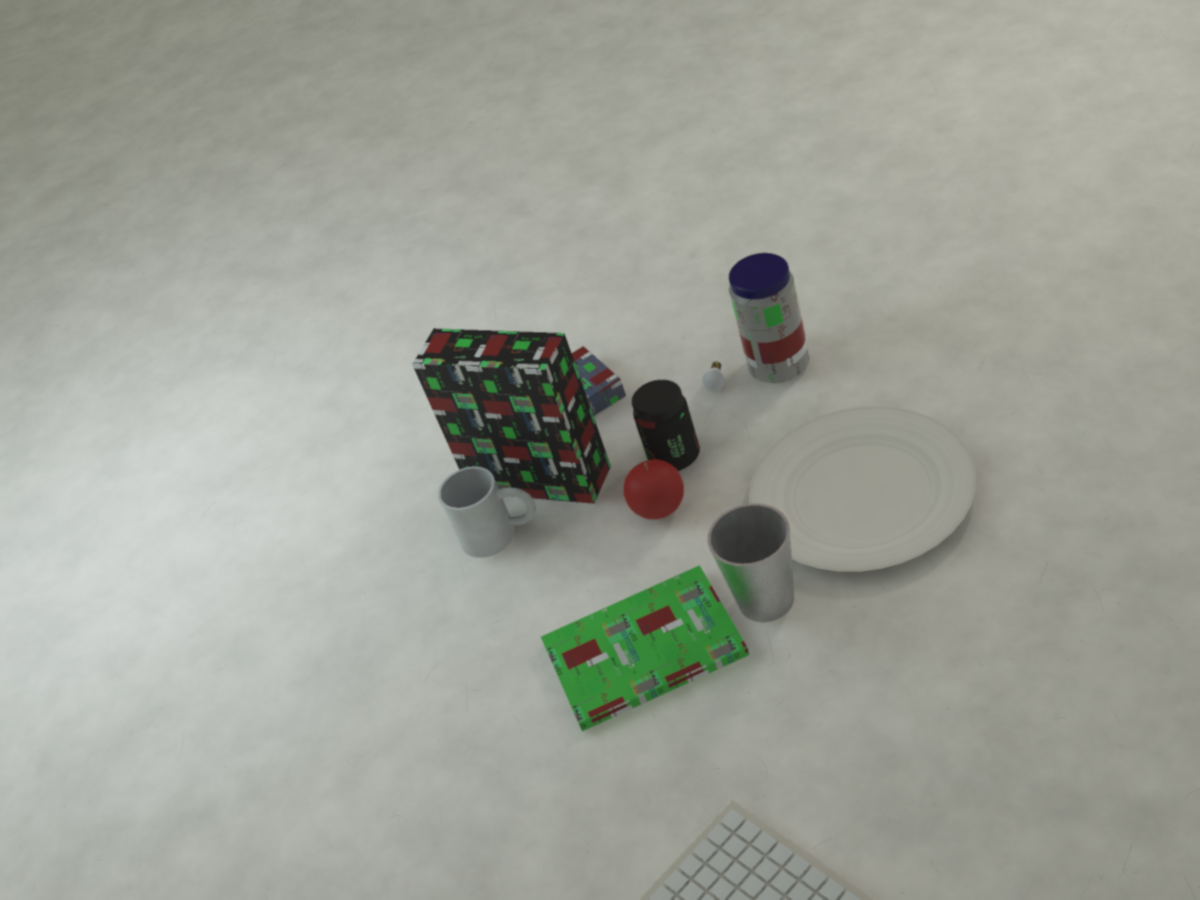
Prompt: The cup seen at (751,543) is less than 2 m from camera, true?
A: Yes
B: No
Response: A: Yes

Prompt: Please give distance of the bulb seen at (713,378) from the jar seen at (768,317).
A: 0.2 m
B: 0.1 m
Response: B: 0.1 m

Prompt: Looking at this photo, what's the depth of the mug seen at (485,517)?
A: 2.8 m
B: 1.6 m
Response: B: 1.6 m

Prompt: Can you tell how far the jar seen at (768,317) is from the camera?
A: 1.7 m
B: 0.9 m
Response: A: 1.7 m

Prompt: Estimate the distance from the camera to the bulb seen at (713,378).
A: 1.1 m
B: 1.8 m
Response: B: 1.8 m

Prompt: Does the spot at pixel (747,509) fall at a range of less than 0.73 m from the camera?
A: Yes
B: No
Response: B: No

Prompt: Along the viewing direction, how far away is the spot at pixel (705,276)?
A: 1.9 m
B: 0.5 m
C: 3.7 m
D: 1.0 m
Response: A: 1.9 m

